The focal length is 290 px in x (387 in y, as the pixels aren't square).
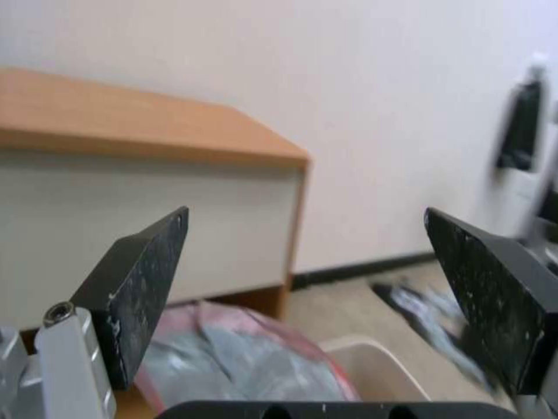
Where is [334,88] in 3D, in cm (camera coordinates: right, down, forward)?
(16.4, -26.7, 84.3)

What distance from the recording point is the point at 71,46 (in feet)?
1.685

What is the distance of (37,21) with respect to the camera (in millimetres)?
482

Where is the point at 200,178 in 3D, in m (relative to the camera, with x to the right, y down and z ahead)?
(-0.091, -0.027, 0.335)

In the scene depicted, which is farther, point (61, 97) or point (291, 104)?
point (291, 104)

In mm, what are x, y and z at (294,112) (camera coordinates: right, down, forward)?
(44, -203, 797)

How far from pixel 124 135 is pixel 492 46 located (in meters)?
1.460

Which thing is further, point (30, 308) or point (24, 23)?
point (24, 23)

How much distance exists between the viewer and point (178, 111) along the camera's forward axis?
0.452 meters

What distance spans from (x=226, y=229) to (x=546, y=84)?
1.798 m

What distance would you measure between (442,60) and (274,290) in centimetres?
99.1

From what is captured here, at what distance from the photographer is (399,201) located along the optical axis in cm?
118.6

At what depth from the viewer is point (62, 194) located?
0.272 meters

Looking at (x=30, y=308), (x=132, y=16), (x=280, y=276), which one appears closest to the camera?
(x=30, y=308)

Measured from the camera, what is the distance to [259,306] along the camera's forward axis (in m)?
0.514

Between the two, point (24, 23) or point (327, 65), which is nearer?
point (24, 23)

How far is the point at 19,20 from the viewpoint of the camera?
0.471 metres

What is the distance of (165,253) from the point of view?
3.99 inches

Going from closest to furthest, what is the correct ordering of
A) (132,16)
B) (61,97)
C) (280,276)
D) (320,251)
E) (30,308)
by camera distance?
(30,308), (61,97), (280,276), (132,16), (320,251)

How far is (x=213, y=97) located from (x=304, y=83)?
258 millimetres

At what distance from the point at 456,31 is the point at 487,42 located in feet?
0.776

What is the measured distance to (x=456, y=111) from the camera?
1195mm

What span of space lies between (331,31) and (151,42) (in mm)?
464
